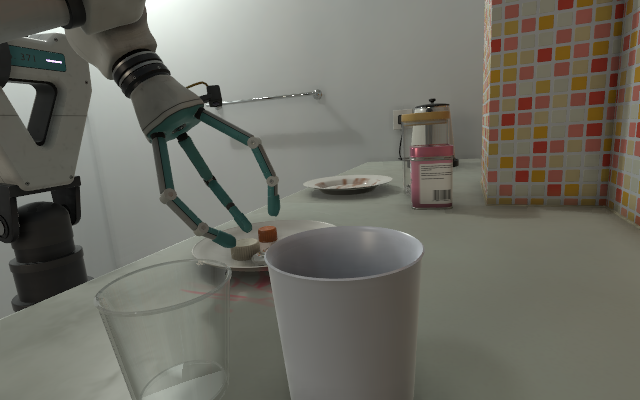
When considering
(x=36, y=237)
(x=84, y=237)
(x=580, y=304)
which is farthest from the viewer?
(x=84, y=237)

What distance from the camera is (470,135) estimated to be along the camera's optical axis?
1.453 metres

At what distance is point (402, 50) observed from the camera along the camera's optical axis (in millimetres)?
1483

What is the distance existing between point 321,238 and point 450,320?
147 millimetres

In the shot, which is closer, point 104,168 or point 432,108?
point 432,108

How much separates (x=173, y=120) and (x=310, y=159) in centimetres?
135.3

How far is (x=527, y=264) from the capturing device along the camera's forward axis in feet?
1.261

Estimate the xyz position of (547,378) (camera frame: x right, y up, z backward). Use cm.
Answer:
(13.9, -10.9, -21.6)

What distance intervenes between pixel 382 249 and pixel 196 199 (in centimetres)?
200.6

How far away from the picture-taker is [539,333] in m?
0.261

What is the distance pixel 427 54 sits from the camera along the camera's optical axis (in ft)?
4.760

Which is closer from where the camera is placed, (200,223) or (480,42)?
(200,223)

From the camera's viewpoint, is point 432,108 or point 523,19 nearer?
point 523,19

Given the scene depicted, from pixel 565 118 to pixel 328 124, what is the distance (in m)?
1.166

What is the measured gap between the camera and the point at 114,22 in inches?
14.61

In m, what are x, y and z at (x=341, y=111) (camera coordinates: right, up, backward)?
(0.099, 0.409, -1.634)

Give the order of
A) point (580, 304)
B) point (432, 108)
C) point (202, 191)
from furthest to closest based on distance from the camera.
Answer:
point (202, 191) > point (432, 108) > point (580, 304)

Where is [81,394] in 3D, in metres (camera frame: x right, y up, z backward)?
(-0.156, -0.127, -0.231)

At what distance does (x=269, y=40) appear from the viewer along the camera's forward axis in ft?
5.559

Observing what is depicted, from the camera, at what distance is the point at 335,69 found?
1605 millimetres

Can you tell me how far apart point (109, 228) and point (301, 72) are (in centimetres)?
172.5

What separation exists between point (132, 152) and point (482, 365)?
235.4 centimetres

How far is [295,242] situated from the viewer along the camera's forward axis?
8.09 inches
